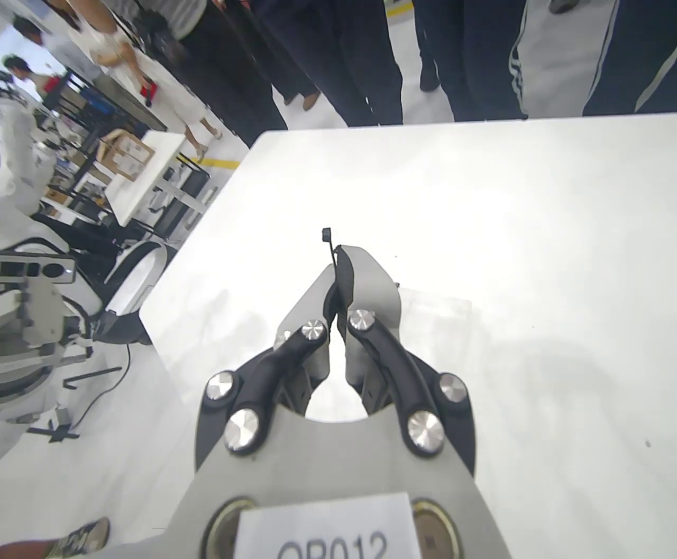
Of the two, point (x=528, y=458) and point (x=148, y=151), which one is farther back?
point (x=148, y=151)
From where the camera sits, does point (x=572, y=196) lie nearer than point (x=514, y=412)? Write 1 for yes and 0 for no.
0
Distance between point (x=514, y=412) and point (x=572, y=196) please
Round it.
22 cm
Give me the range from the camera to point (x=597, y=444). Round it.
18 cm
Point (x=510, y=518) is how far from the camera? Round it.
18 cm
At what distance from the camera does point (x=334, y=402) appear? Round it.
28 cm
